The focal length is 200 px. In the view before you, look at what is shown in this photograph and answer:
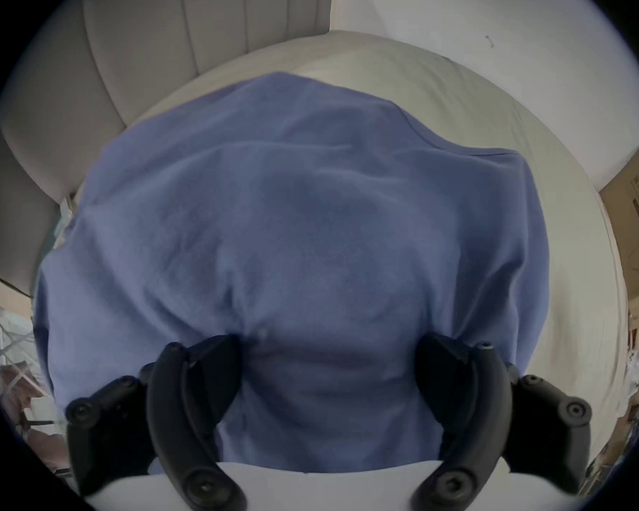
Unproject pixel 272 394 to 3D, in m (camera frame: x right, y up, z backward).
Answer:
(-0.025, -0.073, -0.090)

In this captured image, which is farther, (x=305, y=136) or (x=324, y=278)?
(x=305, y=136)

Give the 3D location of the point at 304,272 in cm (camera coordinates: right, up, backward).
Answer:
(-0.8, -0.9, -10.4)

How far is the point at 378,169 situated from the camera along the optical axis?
0.412ft

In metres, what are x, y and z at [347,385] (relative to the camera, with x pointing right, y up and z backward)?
(0.014, -0.066, -0.089)

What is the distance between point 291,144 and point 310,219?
66 millimetres

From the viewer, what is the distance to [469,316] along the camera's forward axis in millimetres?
97

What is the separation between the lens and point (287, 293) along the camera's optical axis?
0.101 m

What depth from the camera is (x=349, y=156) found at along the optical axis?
0.130 metres

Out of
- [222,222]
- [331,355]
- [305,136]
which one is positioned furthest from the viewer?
[305,136]

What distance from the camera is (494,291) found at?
9.6cm

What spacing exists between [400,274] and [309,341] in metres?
0.057

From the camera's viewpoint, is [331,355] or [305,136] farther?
[305,136]

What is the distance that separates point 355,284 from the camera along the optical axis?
0.334 feet

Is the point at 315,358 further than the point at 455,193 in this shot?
No

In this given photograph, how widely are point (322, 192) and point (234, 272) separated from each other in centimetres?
6.7

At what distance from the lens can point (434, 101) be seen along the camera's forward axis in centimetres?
17.5

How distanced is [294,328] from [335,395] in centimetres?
4.2

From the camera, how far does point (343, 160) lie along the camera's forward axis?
128 mm

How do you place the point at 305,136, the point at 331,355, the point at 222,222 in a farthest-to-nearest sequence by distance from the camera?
1. the point at 305,136
2. the point at 222,222
3. the point at 331,355

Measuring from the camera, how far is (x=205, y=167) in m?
0.124

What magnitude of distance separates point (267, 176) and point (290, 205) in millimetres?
28

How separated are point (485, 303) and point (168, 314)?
0.197 meters
